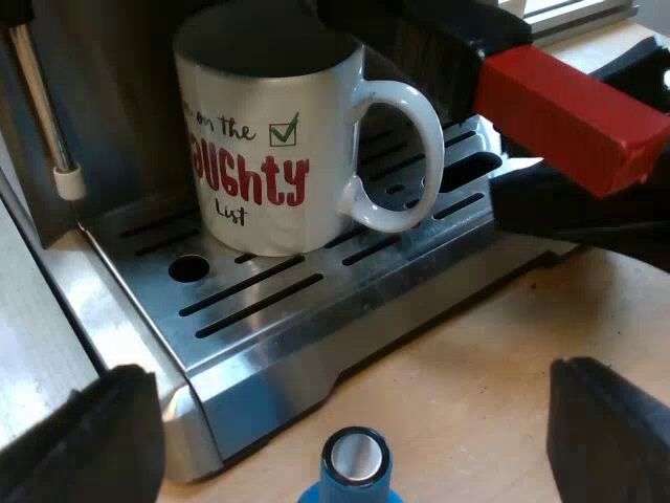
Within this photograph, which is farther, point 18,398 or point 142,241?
point 142,241

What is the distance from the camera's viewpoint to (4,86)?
25.9 cm

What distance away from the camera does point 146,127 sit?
0.306 m

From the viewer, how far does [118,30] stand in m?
0.270

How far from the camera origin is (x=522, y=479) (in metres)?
0.287

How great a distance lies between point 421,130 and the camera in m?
0.268

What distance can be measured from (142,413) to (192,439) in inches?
6.06

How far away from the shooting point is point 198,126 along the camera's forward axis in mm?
268

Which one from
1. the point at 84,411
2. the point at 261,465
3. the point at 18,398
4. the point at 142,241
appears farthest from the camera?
the point at 142,241

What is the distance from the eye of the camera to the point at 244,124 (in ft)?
0.838

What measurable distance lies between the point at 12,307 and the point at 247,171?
12.3 cm

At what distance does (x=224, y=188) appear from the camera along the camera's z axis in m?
0.282

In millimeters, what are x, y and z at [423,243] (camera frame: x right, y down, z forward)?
(40, -12, 319)

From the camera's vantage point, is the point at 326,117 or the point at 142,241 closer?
the point at 326,117

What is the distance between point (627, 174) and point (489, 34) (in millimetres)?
52

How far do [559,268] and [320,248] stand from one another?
163 mm

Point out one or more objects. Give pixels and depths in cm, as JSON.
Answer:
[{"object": "white mug", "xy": [262, 147], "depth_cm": 26.2}, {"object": "blue tamper", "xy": [356, 466], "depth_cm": 21.5}, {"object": "steam wand", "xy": [47, 115], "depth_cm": 27.0}]

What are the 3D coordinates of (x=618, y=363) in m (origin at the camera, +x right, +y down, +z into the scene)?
(0.145, 0.050, 0.337)
